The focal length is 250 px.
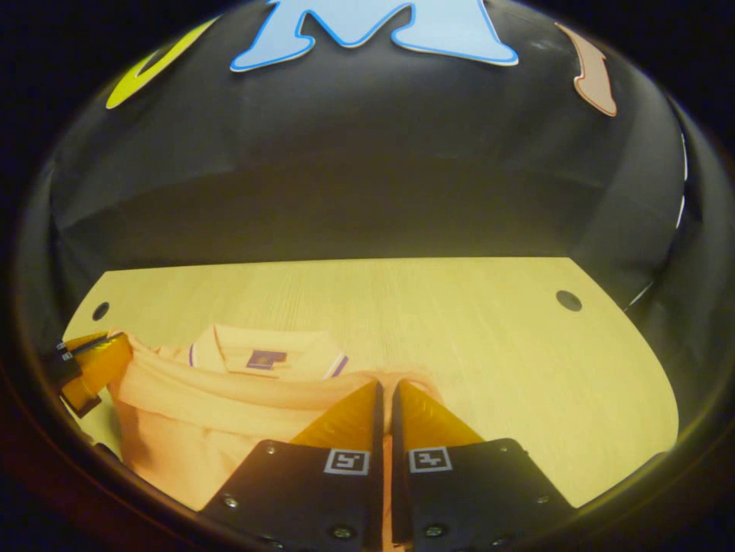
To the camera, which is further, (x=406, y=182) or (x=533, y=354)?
(x=406, y=182)

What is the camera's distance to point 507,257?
1.273 feet

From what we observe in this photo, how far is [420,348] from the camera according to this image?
0.240 m

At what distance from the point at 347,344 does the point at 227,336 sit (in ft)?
0.464

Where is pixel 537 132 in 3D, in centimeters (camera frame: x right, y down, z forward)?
(22.8, -23.0, 21.9)

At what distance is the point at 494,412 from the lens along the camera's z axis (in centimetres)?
17.2

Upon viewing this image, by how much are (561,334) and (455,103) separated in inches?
14.07

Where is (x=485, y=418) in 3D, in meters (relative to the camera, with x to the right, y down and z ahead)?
(0.104, 0.146, 0.167)

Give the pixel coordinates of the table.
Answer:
(505, 352)

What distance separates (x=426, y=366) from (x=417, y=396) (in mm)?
111

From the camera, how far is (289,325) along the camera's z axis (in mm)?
265

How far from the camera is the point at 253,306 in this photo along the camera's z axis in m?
0.287

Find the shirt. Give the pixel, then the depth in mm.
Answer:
[223,436], 137 mm

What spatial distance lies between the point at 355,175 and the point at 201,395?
1.050ft

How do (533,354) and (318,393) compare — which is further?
(533,354)

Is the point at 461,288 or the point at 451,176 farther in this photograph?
the point at 461,288

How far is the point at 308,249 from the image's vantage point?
13.96 inches

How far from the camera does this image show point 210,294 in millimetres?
300

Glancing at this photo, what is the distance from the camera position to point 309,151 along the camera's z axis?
25.0 centimetres
